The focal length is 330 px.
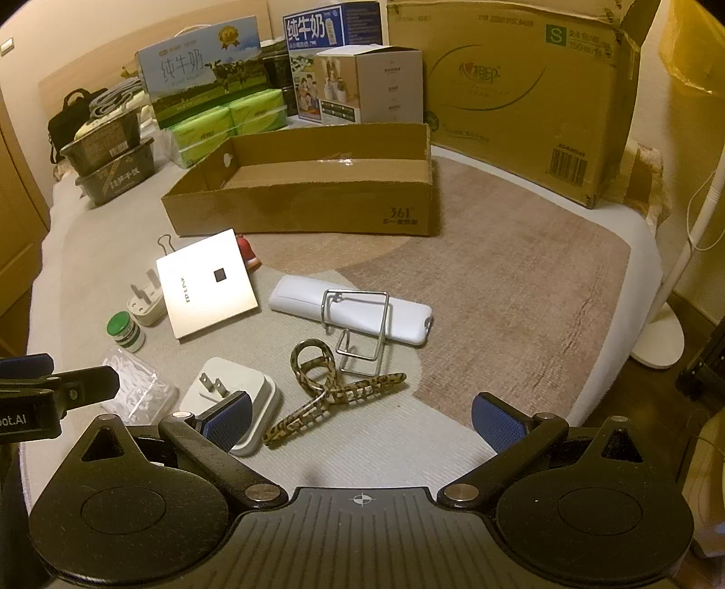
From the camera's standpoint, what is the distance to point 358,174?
18.66 inches

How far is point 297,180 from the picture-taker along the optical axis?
47.8 centimetres

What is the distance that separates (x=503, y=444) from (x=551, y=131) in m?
0.45

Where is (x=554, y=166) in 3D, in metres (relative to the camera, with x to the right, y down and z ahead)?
(0.276, -0.210, 0.395)

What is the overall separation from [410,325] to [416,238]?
13.0 cm

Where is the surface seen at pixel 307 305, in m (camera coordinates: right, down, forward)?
(-0.046, -0.007, 0.288)

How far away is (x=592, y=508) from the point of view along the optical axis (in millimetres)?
44

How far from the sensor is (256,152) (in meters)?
0.52

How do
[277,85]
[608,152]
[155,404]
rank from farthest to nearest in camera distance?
[277,85]
[608,152]
[155,404]

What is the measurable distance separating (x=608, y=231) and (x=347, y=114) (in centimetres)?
42.3

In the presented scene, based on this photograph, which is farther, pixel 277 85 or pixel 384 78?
pixel 277 85

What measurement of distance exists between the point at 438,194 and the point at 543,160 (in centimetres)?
17.4

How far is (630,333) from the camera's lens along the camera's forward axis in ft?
0.88

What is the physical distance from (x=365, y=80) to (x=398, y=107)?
81 millimetres

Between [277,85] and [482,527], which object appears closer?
[482,527]

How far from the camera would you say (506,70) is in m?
0.35

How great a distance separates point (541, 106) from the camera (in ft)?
1.15

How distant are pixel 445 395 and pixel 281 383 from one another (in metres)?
0.12

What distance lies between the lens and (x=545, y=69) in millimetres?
308

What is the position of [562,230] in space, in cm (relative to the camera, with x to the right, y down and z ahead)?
(24.8, -10.3, 35.8)

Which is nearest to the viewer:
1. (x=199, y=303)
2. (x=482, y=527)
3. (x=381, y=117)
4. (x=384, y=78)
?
(x=482, y=527)

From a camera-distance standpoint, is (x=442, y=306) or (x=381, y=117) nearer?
(x=442, y=306)

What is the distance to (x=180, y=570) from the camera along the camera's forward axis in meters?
0.03
